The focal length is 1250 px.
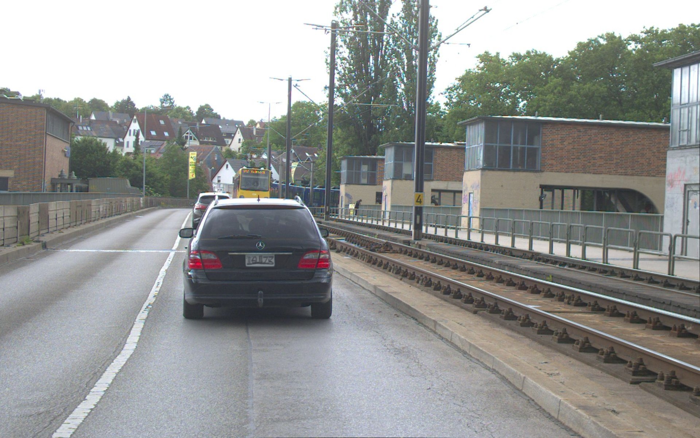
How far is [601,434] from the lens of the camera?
760 cm

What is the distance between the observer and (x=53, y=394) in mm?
9445

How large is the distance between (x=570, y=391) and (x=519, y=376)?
97 cm

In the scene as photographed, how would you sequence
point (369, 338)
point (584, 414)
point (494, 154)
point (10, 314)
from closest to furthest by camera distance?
point (584, 414), point (369, 338), point (10, 314), point (494, 154)

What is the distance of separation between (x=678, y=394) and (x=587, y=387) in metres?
0.68

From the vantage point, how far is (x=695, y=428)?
8332 mm

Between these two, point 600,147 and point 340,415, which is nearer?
point 340,415

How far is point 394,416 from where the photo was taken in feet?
28.3

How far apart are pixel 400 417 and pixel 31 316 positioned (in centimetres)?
740

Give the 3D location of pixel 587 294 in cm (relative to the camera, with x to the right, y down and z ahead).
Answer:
(334, 111, 1742)

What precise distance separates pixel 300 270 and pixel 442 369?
305cm

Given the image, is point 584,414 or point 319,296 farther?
point 319,296

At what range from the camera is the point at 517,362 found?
34.5 feet

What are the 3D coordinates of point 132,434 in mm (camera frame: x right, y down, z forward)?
(-1371, 1386, 7942)

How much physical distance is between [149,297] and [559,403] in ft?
33.4

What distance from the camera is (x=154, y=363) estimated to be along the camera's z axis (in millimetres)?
11263

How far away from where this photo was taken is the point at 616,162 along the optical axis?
59.2 m

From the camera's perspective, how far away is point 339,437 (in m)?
7.99

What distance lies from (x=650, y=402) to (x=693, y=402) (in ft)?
1.22

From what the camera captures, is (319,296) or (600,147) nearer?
(319,296)

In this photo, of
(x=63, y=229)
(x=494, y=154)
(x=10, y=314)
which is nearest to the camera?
(x=10, y=314)

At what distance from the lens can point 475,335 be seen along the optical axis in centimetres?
1256

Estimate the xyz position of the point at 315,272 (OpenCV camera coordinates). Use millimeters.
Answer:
(-358, 640, 13819)
